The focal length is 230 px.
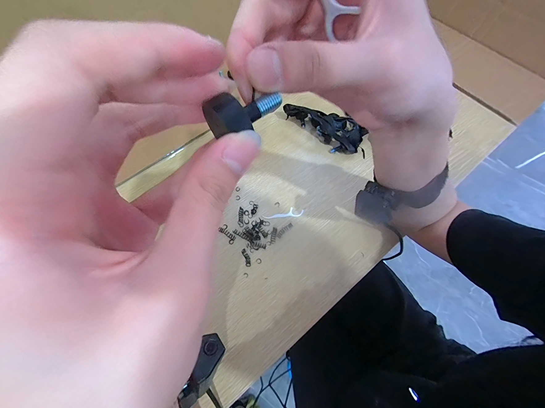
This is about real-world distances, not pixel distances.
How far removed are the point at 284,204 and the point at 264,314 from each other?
6.94 inches

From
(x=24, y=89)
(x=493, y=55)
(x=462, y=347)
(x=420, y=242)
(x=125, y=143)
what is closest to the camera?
(x=24, y=89)

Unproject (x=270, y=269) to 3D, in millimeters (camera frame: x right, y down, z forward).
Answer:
(-3, 102, 360)

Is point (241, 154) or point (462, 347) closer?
point (241, 154)

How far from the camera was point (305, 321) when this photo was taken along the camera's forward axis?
0.330 metres

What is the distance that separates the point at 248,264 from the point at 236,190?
13.5 cm

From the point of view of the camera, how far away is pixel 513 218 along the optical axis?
3.791ft

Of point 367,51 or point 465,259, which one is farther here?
point 465,259

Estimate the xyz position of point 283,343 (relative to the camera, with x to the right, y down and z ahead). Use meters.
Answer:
(0.015, 0.193, 0.319)

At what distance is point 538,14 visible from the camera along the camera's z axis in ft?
1.429

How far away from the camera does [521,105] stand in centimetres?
55.7

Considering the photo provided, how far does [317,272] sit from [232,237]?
146 mm

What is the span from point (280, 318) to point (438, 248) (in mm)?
237

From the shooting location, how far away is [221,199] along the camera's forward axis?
3.38 inches

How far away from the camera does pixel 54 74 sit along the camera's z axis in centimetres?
5.0

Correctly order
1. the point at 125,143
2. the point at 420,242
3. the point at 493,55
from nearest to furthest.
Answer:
the point at 125,143, the point at 420,242, the point at 493,55

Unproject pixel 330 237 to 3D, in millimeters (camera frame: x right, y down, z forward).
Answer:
(95, 55, 380)

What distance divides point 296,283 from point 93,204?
1.024 ft

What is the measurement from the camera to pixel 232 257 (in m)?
0.365

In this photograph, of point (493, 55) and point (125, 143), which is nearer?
point (125, 143)

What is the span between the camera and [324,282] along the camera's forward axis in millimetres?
352

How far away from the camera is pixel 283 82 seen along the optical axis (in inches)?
3.94

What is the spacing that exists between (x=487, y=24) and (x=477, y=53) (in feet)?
0.325
